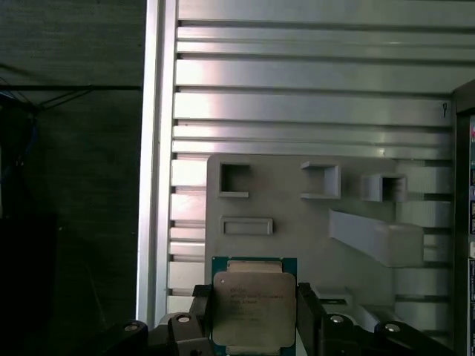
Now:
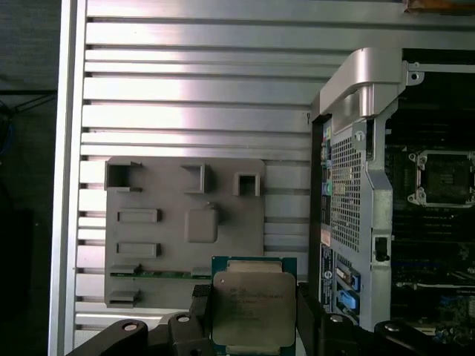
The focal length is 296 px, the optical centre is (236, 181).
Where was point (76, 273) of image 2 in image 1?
[168, 295]
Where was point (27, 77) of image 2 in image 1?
[50, 73]
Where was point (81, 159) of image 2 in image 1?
[172, 158]
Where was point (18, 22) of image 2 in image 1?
[41, 15]
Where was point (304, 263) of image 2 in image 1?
[443, 282]
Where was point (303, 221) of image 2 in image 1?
[439, 231]
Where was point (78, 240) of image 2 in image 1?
[169, 256]
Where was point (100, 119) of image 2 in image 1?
[196, 109]
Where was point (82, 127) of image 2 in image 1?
[173, 120]
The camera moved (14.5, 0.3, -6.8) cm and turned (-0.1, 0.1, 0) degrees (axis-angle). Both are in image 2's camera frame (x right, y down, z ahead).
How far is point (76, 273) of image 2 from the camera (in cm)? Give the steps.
In image 1: (168, 295)
Lens distortion: small
Without the rotation = (168, 295) rotated by (0.1, -0.1, 0) degrees = (168, 294)
Shift in x = 168 - 76 = 92 px
Pixels from centre = 168 - 236 = -68 px
Depth = (focal length · move right - pixels from centre · move ahead) / shift = (296 · 14.5 - (-68) · (-6.8)) / 92 = (4292 - 462.4) / 92 = 3829.6 / 92 = 41.6 cm
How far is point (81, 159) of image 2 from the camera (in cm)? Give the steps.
In image 1: (172, 158)
Lens distortion: small
Without the rotation = (172, 158) rotated by (0.1, -0.1, 0) degrees = (171, 157)
Shift in x = 171 - 81 = 90 px
Pixels from centre = 171 - 236 = -65 px
Depth = (focal length · move right - pixels from centre · move ahead) / shift = (296 · 14.5 - (-65) · (-6.8)) / 90 = (4292 - 442) / 90 = 3850 / 90 = 42.8 cm
